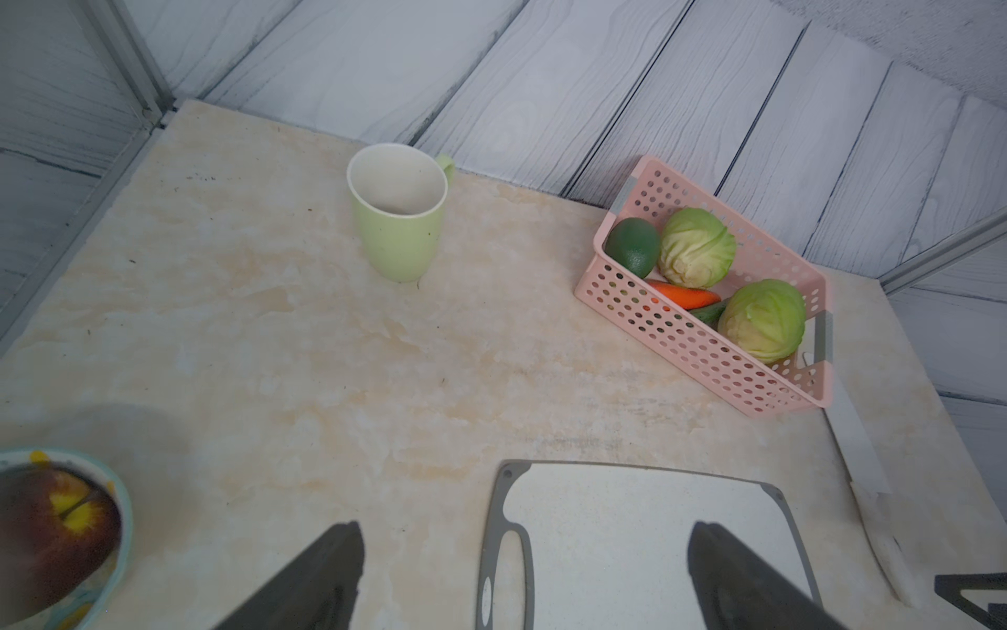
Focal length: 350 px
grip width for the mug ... 7.1 centimetres.
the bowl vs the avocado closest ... The bowl.
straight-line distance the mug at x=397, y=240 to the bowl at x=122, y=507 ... 23.1 centimetres.
